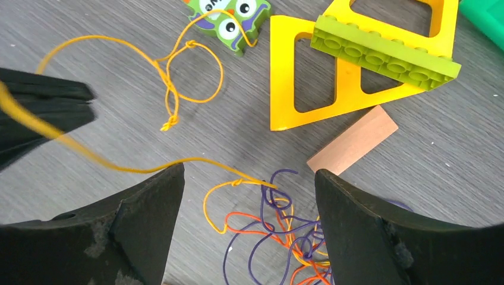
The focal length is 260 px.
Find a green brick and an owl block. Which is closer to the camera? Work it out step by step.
Green brick: pixel (422, 69), depth ~ 17.0 cm
Owl block: pixel (252, 20), depth ~ 21.1 cm
Compare the depths: 17.0 < 21.1
Answer: green brick
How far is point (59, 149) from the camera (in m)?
0.273
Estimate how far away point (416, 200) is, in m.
0.218
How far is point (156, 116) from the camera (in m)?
0.252
